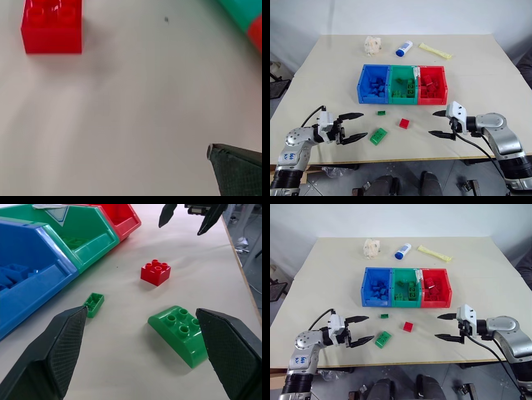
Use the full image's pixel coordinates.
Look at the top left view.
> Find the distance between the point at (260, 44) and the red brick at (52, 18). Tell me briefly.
Close to 10.9cm.
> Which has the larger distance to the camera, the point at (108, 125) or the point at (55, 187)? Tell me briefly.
The farther one is the point at (108, 125).
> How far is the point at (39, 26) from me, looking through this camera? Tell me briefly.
Approximately 17.8cm.
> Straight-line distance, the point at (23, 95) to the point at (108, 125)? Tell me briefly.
Roughly 5.0cm in a straight line.
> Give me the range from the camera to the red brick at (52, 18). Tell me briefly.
18.5cm or so.
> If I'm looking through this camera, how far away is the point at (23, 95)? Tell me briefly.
About 17.6cm from the camera.
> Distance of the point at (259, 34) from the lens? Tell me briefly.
I'd say 17.4cm.
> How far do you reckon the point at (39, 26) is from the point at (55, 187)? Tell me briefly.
Roughly 8.7cm.
